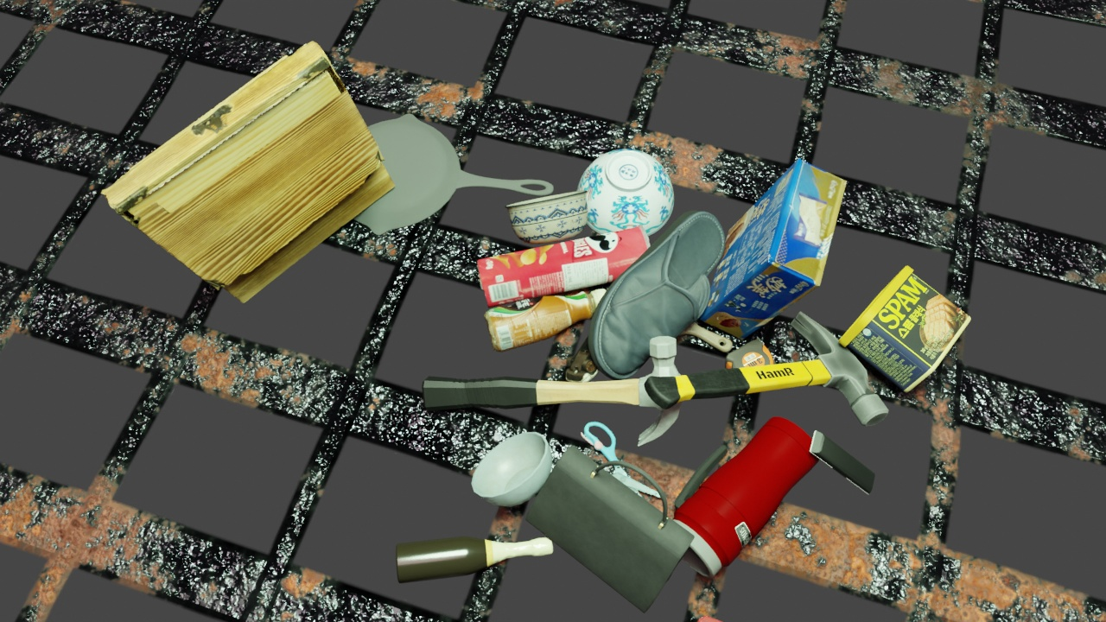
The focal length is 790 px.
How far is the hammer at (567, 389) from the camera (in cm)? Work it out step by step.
Edges: (424, 406), (675, 359)
Real size across the view ≈ 32.1 cm
Size in the image = √((675 - 424)² + (406 - 359)²) = 255 px
Distance = focal length × real size / size in the image = 790 × 32.1 / 255 = 99.4 cm
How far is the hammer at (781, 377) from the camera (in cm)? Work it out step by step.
Edges: (644, 386), (887, 407)
Real size across the view ≈ 29.8 cm
Size in the image = √((887 - 644)² + (407 - 386)²) = 244 px
Distance = focal length × real size / size in the image = 790 × 29.8 / 244 = 96.5 cm
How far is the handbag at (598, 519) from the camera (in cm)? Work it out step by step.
Edges: (545, 482), (670, 576)
Real size across the view ≈ 17.3 cm
Size in the image = √((670 - 545)² + (576 - 482)²) = 156 px
Distance = focal length × real size / size in the image = 790 × 17.3 / 156 = 87.6 cm
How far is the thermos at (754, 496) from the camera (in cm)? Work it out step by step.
Edges: (806, 432), (684, 559)
Real size across the view ≈ 21.2 cm
Size in the image = √((806 - 684)² + (559 - 432)²) = 176 px
Distance = focal length × real size / size in the image = 790 × 21.2 / 176 = 95.2 cm
